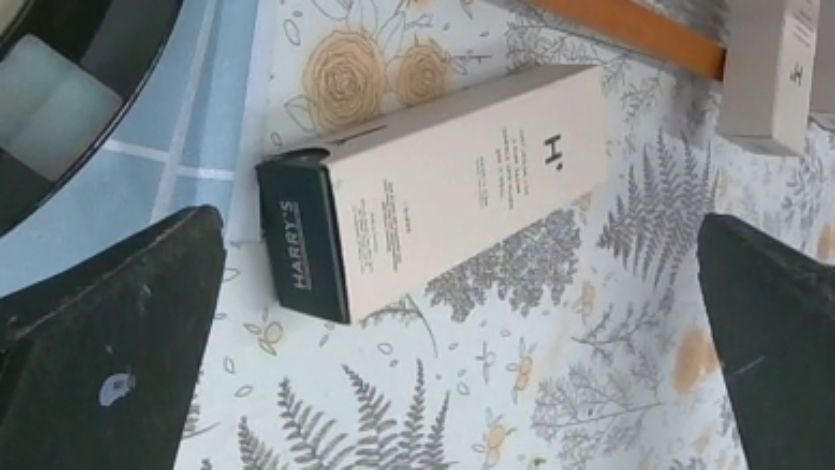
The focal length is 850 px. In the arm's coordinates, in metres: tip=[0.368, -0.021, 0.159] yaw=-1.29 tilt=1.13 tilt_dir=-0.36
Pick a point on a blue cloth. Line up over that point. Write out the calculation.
Blue cloth: pixel (179, 151)
Where the gripper would land: (93, 171)
Gap right in the image ≈ 0.024 m
Gap up in the image ≈ 0.004 m
Image right, in the arm's axes = (cos(yaw), sin(yaw)) = (cos(-1.29), sin(-1.29)) = (0.277, -0.961)
Image up, in the arm's axes = (-sin(yaw), cos(yaw)) = (0.961, 0.277)
Move = gap right * image right + gap up * image up = 0.024 * (0.277, -0.961) + 0.004 * (0.961, 0.277) = (0.010, -0.022) m
Target = tip + move = (0.368, -0.021) + (0.010, -0.022) = (0.378, -0.043) m
Distance to move = sqrt(0.010^2 + (-0.022)^2) = 0.024 m
Already lined up (within 0.02 m)? 0.024 >= 0.02, so no
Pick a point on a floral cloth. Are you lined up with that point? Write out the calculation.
Floral cloth: pixel (494, 458)
Where the gripper would land: (93, 171)
Gap right in the image ≈ 0.200 m
Gap up in the image ≈ -0.159 m
Image right, in the arm's axes = (cos(yaw), sin(yaw)) = (cos(-1.29), sin(-1.29)) = (0.277, -0.961)
Image up, in the arm's axes = (-sin(yaw), cos(yaw)) = (0.961, 0.277)
Move = gap right * image right + gap up * image up = 0.200 * (0.277, -0.961) + (-0.159) * (0.961, 0.277) = (-0.097, -0.236) m
Target = tip + move = (0.368, -0.021) + (-0.097, -0.236) = (0.271, -0.257) m
Distance to move = sqrt((-0.097)^2 + (-0.236)^2) = 0.255 m
Lined up (within 0.02 m)? 0.255 >= 0.02, so no
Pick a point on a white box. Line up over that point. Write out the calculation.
White box: pixel (771, 39)
Where the gripper would land: (93, 171)
Gap right in the image ≈ 0.371 m
Gap up in the image ≈ 0.046 m
Image right, in the arm's axes = (cos(yaw), sin(yaw)) = (cos(-1.29), sin(-1.29)) = (0.277, -0.961)
Image up, in the arm's axes = (-sin(yaw), cos(yaw)) = (0.961, 0.277)
Move = gap right * image right + gap up * image up = 0.371 * (0.277, -0.961) + 0.046 * (0.961, 0.277) = (0.147, -0.344) m
Target = tip + move = (0.368, -0.021) + (0.147, -0.344) = (0.515, -0.365) m
Distance to move = sqrt(0.147^2 + (-0.344)^2) = 0.374 m
Already lined up (within 0.02 m)? 0.374 >= 0.02, so no
